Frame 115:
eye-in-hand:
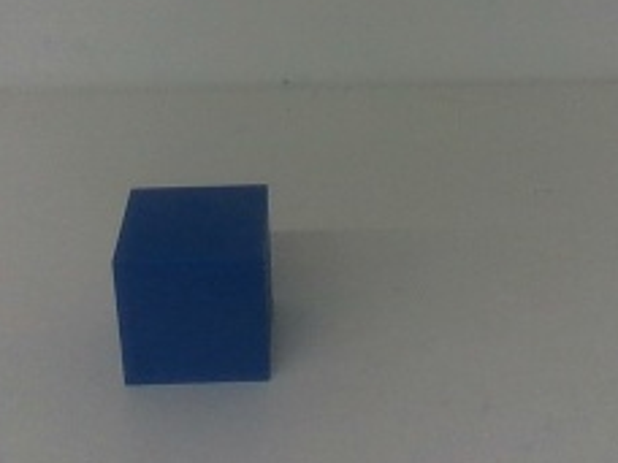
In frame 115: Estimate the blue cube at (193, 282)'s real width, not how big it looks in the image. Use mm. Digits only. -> 52
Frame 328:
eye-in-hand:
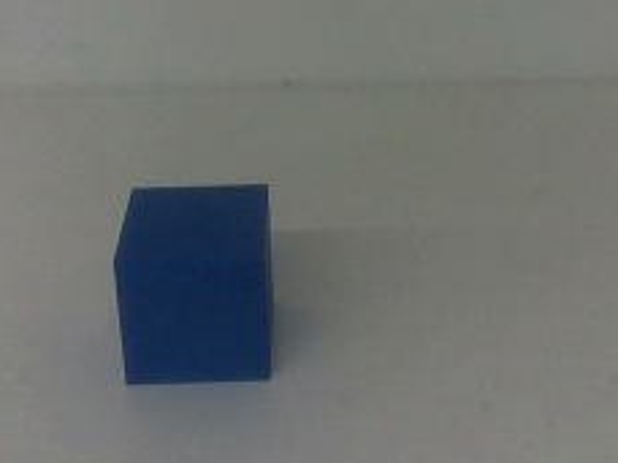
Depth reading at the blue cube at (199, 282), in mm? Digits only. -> 407
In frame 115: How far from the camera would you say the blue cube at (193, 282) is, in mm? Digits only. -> 406
